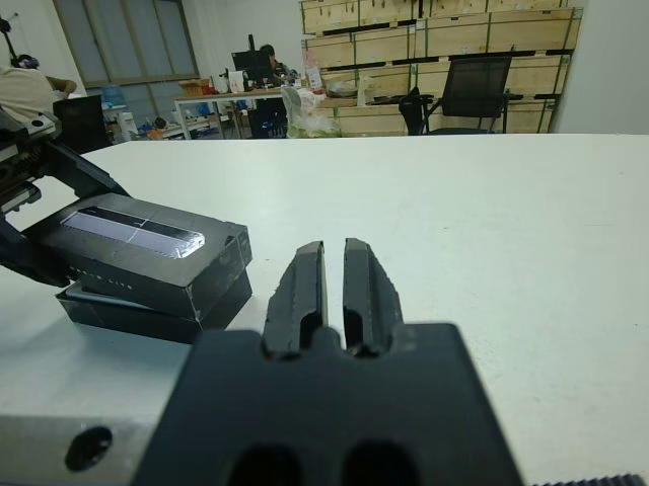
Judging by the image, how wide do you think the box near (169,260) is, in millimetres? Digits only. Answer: 55
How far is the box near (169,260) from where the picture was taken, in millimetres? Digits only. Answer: 147
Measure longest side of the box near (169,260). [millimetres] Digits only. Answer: 119
